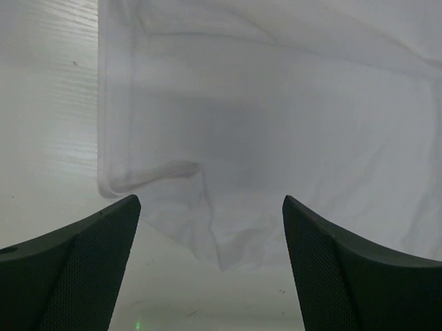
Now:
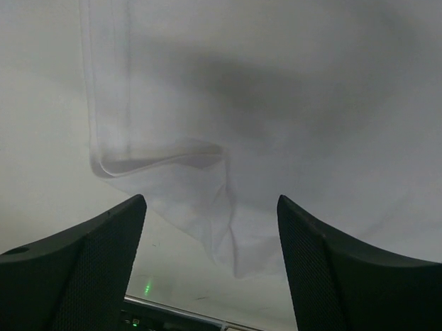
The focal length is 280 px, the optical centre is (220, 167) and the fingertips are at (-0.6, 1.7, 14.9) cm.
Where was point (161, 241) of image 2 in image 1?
[154, 258]
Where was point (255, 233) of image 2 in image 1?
[230, 229]
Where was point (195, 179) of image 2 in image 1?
[183, 188]
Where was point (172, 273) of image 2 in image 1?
[164, 292]
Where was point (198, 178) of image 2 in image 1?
[184, 187]
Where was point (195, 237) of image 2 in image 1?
[183, 242]
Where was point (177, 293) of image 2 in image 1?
[170, 314]
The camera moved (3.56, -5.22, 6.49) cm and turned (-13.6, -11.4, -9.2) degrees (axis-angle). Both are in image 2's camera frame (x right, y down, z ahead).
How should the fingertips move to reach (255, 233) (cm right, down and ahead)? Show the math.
Same point in image 1: (230, 229)
Lens distortion: small
Corrected for the turn = (230, 229) rotated by (13.6, 11.4, 9.2) degrees = (281, 168)
Disparity in y = 168 - 233 = -65 px
Pixels from centre = 168 - 167 = 1 px
Depth = (focal length * move down - pixels from centre * move ahead) / disparity = (280 * (-5.22) - 1 * 6.49) / (-65) = (-1461.6 - 6.49) / (-65) = -1468.09 / (-65) = 22.6 cm
Right of the camera = (x - centre x) * depth / focal length = (255 - 220) * 22.6 / 280 = 2.8 cm
Down from the camera = (y - centre y) * depth / focal length = (233 - 167) * 22.6 / 280 = 5.3 cm
Offset = (right, down, depth) - fingertips = (2.8, 5.3, 22.6) - (-0.6, 1.7, 14.9) = (3.4, 3.6, 7.7) cm
Between the fingers? no
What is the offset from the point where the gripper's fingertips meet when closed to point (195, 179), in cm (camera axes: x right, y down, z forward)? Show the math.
Same point in image 1: (183, 188)
Lens distortion: small
Corrected for the turn = (183, 188) rotated by (13.6, 11.4, 9.2) degrees = (241, 120)
Disparity in y = 120 - 179 = -59 px
Pixels from centre = 120 - 167 = -47 px
Depth = (focal length * move down - pixels from centre * move ahead) / disparity = (280 * (-5.22) - (-47) * 6.49) / (-59) = (-1461.6 - (-305.03)) / (-59) = -1156.57 / (-59) = 19.6 cm
Right of the camera = (x - centre x) * depth / focal length = (195 - 220) * 19.6 / 280 = -1.8 cm
Down from the camera = (y - centre y) * depth / focal length = (179 - 167) * 19.6 / 280 = 0.8 cm
Offset = (right, down, depth) - fingertips = (-1.8, 0.8, 19.6) - (-0.6, 1.7, 14.9) = (-1.2, -0.9, 4.7) cm
Between the fingers? no
